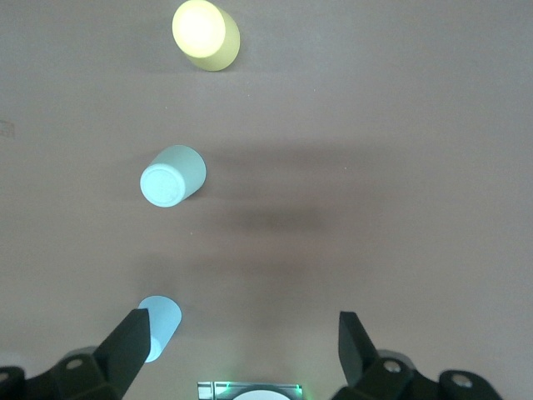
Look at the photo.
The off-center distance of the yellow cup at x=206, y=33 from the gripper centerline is 5.3 cm left.
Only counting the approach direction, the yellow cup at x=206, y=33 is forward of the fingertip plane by 20.0 cm.
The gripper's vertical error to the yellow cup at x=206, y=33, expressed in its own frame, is 21.5 cm up.
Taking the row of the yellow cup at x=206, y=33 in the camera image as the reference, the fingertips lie below it.
